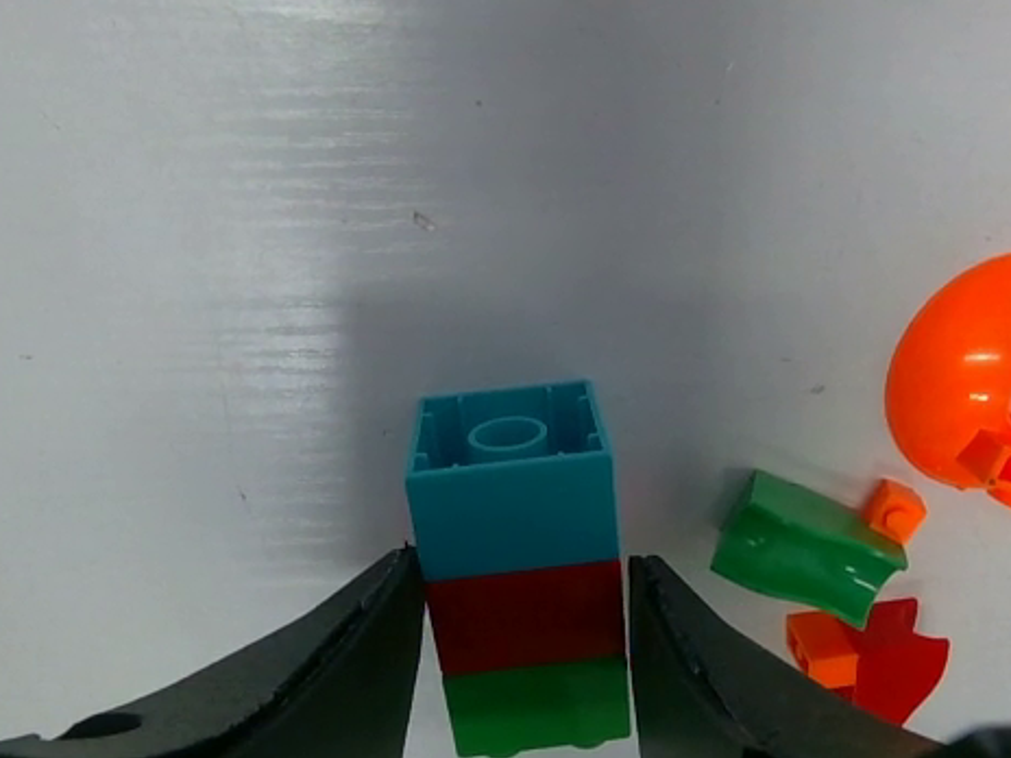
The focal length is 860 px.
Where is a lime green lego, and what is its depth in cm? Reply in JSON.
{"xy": [794, 547], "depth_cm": 15.6}
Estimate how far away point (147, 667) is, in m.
0.177
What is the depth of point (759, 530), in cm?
15.6
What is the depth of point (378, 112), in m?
0.134
